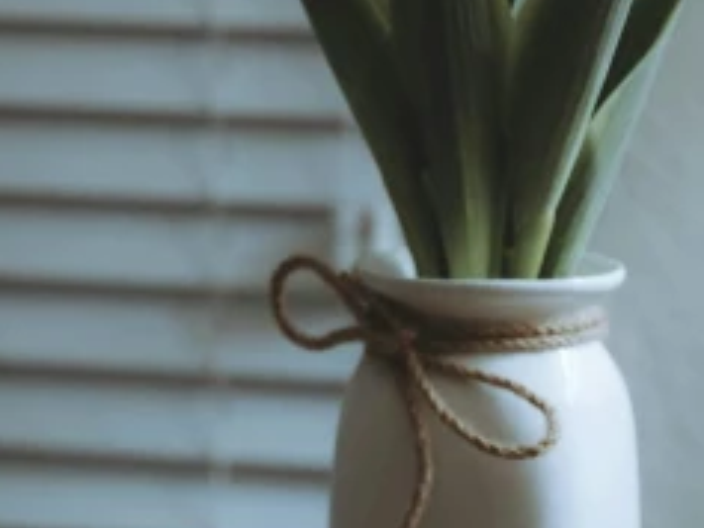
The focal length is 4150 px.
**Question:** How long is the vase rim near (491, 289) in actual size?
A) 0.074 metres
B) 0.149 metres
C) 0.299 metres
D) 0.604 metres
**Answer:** A) 0.074 metres

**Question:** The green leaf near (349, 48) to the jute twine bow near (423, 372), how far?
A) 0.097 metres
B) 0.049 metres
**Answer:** A) 0.097 metres

